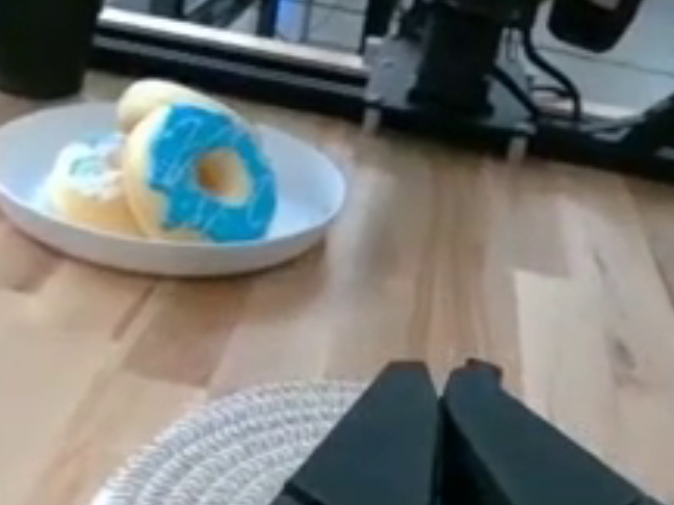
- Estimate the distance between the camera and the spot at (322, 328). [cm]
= 45.8
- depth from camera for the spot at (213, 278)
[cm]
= 48.6
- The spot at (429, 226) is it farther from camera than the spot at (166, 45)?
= No
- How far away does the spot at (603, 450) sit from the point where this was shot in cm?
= 41.2
